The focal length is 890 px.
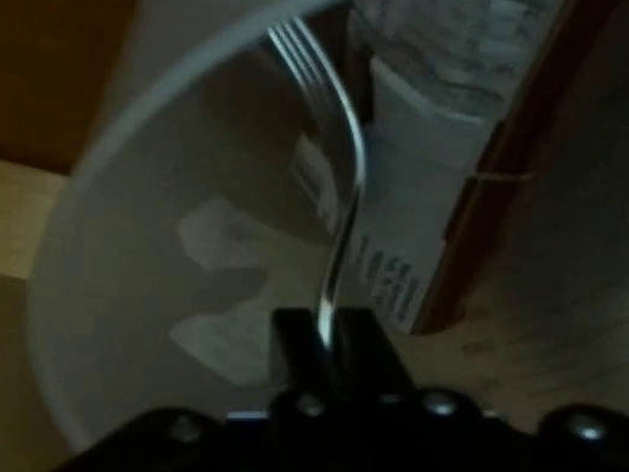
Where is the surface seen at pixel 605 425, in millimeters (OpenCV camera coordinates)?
(38, 25, 127)

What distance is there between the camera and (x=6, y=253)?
21.7cm

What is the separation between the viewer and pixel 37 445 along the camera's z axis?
184mm

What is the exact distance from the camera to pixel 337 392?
0.135 m

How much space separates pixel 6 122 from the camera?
235mm

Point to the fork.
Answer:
[357, 168]

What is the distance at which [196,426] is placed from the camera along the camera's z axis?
0.388 ft

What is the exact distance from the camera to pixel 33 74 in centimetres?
22.7

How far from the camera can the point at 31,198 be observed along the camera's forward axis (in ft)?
0.771

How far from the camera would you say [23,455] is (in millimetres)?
181

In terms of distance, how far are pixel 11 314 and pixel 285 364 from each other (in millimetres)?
86

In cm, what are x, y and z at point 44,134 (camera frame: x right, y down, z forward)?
(-7.5, -2.8, 23.9)
